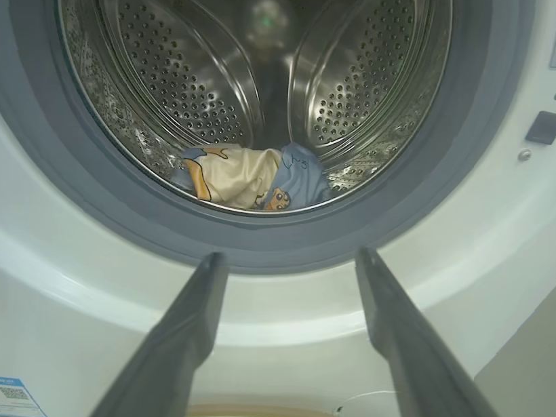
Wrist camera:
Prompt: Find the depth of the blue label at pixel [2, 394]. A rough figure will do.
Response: roughly 37 cm

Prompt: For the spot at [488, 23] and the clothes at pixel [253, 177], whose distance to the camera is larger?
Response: the clothes at pixel [253, 177]

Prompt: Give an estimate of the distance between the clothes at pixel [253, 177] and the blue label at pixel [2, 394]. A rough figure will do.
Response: roughly 38 cm

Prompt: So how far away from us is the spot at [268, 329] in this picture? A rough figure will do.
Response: roughly 33 cm

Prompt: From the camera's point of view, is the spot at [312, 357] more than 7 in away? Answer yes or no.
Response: yes

